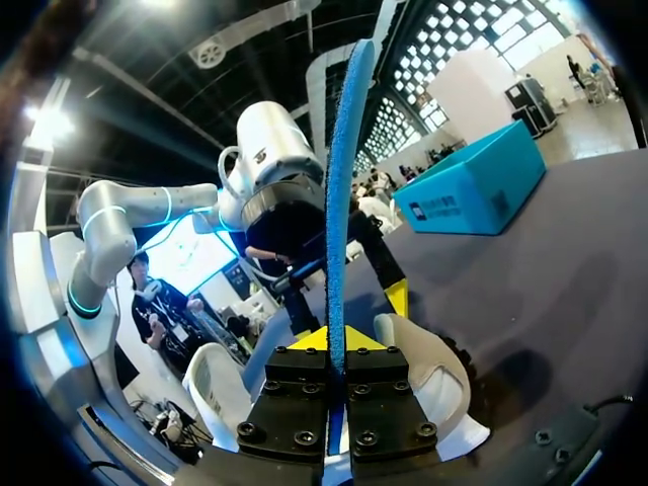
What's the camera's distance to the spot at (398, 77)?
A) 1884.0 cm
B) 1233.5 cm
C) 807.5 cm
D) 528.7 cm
D)
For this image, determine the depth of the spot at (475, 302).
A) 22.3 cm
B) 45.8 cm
A)
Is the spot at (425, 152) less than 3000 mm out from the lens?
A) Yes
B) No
B)
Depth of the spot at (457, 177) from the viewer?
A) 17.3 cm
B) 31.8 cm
B)
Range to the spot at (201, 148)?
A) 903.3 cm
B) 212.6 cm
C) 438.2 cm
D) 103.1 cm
C)
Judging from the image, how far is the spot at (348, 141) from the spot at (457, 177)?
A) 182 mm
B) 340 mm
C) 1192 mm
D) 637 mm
B)
